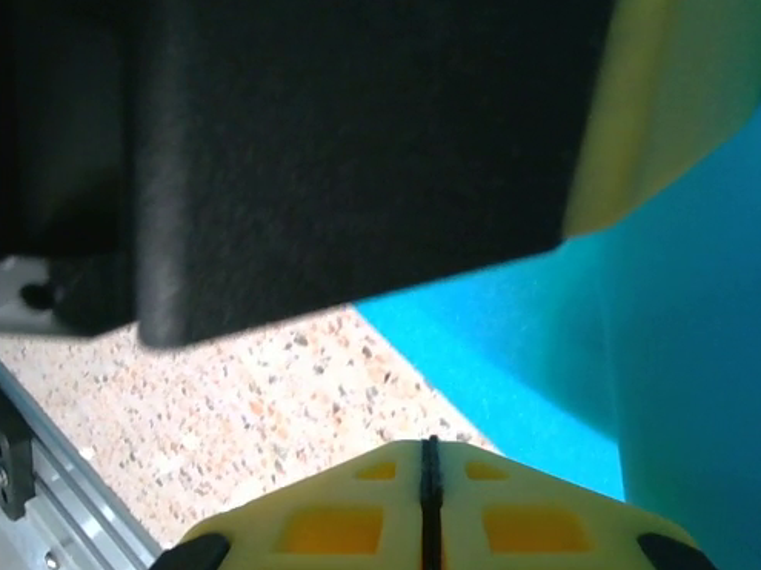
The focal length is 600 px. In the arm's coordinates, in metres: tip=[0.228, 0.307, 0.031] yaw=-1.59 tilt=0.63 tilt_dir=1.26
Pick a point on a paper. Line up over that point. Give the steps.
Paper: pixel (758, 335)
Spot straight below the gripper: (503, 404)
Error right in the image: about 0.040 m
Error up in the image: about 0.025 m
Image right, in the arm's axes = (cos(yaw), sin(yaw)) = (cos(-1.59), sin(-1.59)) = (-0.019, -1.000)
Image up, in the arm's axes = (-sin(yaw), cos(yaw)) = (1.000, -0.019)
Move = error right * image right + error up * image up = 0.040 * (-0.019, -1.000) + 0.025 * (1.000, -0.019) = (0.024, -0.040) m
New position = tip + move = (0.228, 0.307) + (0.024, -0.040) = (0.252, 0.267) m
Distance to move = sqrt(0.024^2 + (-0.040)^2) = 0.047 m
Lined up to begin with (within 0.02 m)? 0.047 >= 0.02, so no
